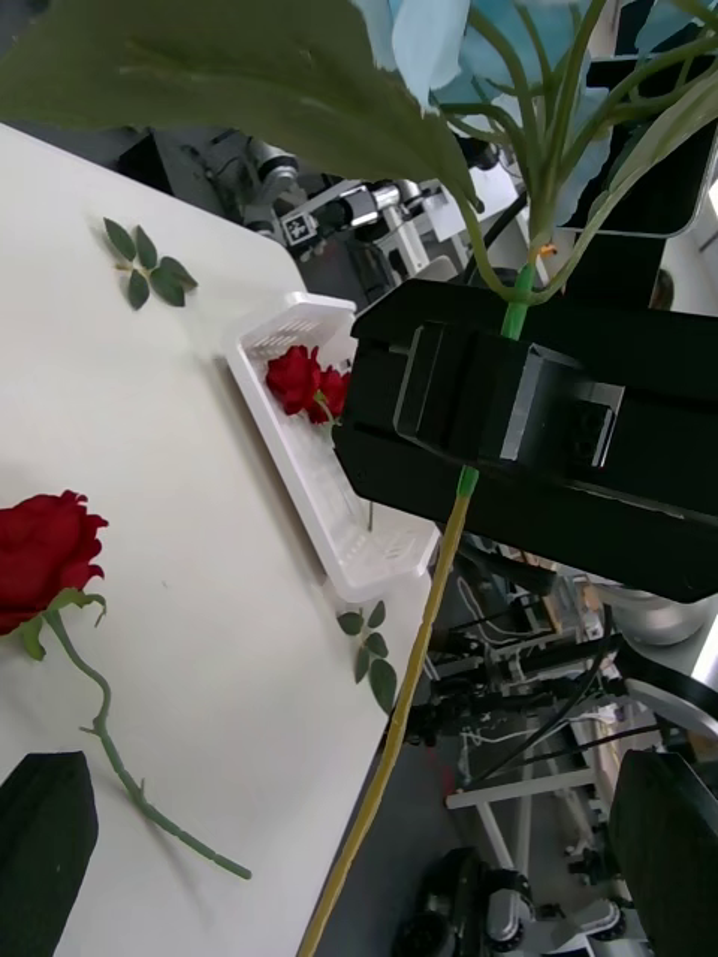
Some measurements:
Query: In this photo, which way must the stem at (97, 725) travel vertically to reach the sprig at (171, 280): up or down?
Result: up
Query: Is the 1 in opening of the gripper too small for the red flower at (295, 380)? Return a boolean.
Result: true
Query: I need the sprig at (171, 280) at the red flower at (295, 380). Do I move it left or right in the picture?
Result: right
